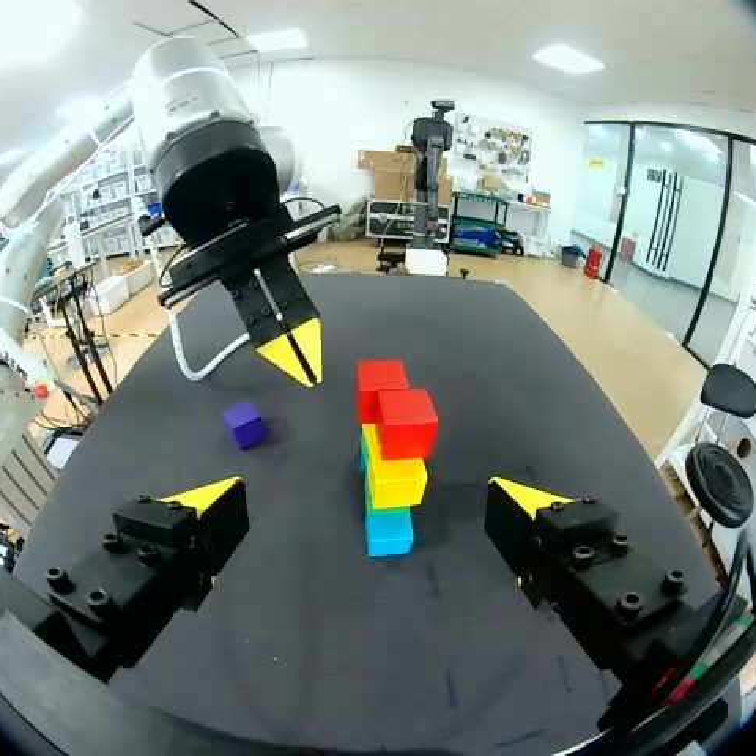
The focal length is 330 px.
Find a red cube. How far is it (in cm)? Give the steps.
Position in the image: (408, 421)
Endpoints: (407, 389), (407, 457)
Apparent size = 457 - 389 = 68 px
Actual size ≈ 4.0 cm
Distance = focal length × actual size / apparent size = 330 × 4.0 / 68 = 19.4 cm
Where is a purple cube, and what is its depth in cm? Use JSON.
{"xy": [244, 421], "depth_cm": 28.9}
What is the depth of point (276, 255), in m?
0.21
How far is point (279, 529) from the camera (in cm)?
23.3
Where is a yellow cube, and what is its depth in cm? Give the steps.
Position in the image: (397, 481)
Endpoints: (367, 467), (422, 461)
Apparent size = √((422 - 367)² + (467 - 461)²) = 55 px
Actual size ≈ 3.2 cm
Distance = focal length × actual size / apparent size = 330 × 3.2 / 55 = 19.2 cm
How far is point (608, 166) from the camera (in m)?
3.00
